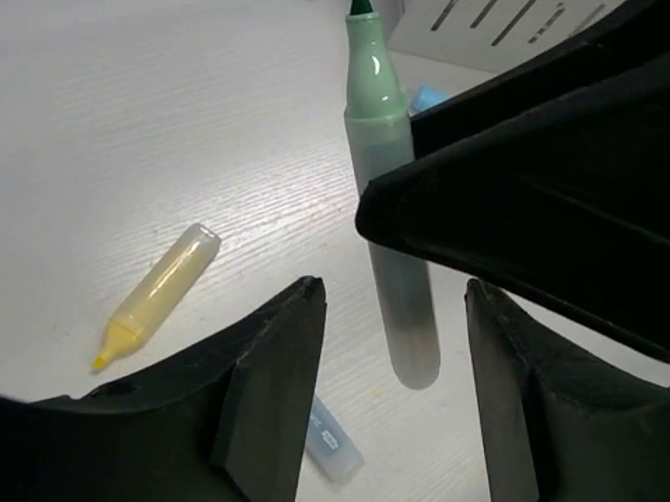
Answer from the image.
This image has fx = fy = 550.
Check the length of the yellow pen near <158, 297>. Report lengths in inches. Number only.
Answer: 4.1
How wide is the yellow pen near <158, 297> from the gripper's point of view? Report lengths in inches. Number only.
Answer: 1.0
